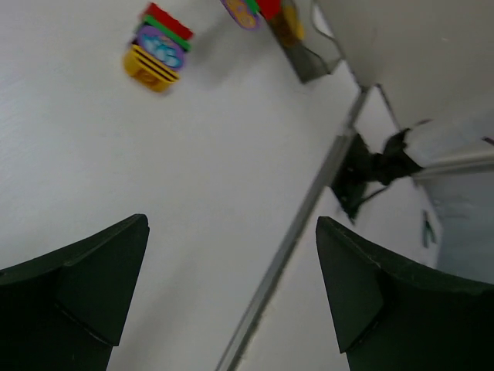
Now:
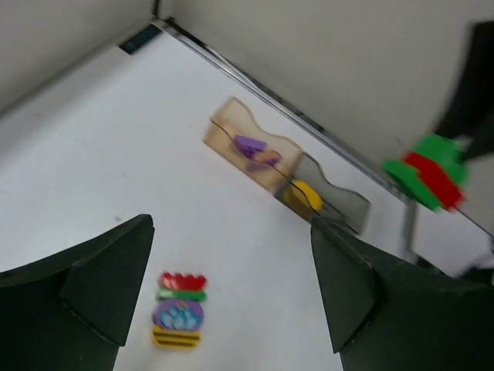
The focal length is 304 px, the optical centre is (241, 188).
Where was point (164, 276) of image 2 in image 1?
[151, 7]
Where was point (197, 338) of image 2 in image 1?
[176, 78]
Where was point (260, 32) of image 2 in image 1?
out of view
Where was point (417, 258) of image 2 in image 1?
[356, 134]
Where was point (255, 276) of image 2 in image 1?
[231, 70]
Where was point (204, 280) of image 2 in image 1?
[192, 34]
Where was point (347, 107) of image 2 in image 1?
out of view
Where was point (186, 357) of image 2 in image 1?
[155, 100]
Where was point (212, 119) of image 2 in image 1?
out of view
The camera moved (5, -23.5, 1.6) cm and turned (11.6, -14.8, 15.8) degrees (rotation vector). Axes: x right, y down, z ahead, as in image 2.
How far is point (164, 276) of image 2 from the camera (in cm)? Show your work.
In image 1: (151, 7)
Lens distortion: small
With the camera's turn undone = (151, 7) rotated by (-11.6, 14.8, -15.8) degrees = (204, 105)
Shift in y = 105 - 276 = -171 px
Pixels from centre = 105 - 188 = -83 px
Depth = (focal length × move down - pixels from centre × move ahead) / shift = (304 × (-23.5) - (-83) × 1.6) / (-171) = (-7144 - (-132.8)) / (-171) = -7011.2 / (-171) = 41.0 cm
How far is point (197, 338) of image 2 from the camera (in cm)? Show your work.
In image 1: (176, 78)
Lens distortion: small
With the camera's turn undone = (176, 78) rotated by (-11.6, 14.8, -15.8) degrees = (239, 155)
Shift in y = 155 - 338 = -183 px
Pixels from centre = 155 - 188 = -33 px
Depth = (focal length × move down - pixels from centre × move ahead) / shift = (304 × (-23.5) - (-33) × 1.6) / (-183) = (-7144 - (-52.8)) / (-183) = -7091.2 / (-183) = 38.7 cm
